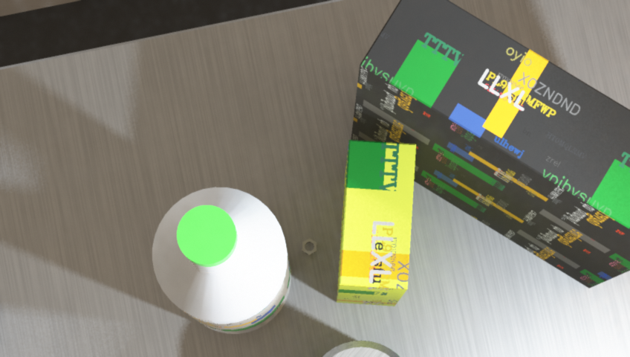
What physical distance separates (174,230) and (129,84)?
0.251 metres

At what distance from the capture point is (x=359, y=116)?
1.100m

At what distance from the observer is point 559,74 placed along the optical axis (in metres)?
0.944

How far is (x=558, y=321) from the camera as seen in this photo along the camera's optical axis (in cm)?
120.8

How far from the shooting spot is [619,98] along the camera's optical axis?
1.227 meters

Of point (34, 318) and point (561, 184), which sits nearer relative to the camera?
point (561, 184)

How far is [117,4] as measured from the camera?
200.1 centimetres

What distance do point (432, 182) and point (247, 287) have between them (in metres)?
0.219

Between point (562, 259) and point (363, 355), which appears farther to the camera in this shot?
point (562, 259)

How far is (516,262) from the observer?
1.213 metres

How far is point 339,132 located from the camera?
122.5 cm

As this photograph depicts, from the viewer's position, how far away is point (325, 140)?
4.016 feet

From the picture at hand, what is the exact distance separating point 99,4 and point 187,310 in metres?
1.029

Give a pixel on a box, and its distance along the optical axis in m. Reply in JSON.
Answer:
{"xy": [376, 222], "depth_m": 1.037}

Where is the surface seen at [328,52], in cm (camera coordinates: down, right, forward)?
(-8.5, 0.9, 123.1)

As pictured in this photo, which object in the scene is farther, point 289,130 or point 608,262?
point 289,130

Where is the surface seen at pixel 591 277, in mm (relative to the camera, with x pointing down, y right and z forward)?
(63, 177, 1161)

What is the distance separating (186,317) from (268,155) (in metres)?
0.122
